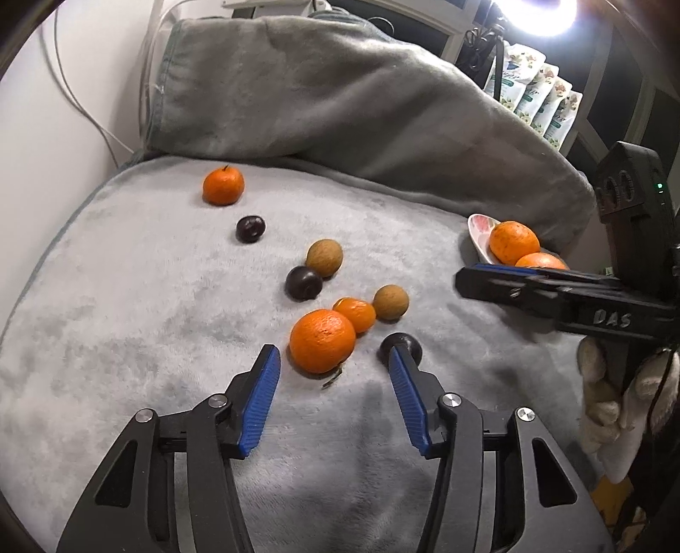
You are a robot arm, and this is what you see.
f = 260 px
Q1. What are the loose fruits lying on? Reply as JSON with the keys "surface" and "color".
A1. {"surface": "soft fabric", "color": "grey"}

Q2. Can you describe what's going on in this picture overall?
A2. A gripper with two black jaws and blue pads reaches toward a scattering of orange, brown and dark round fruits. More orange fruits sit in a dish on the right, beside a second black gripper device. A bright light and some printed packets are visible in the background.

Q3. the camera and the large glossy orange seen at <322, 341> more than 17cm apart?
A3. No

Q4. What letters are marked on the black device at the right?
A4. DAS, in light lettering

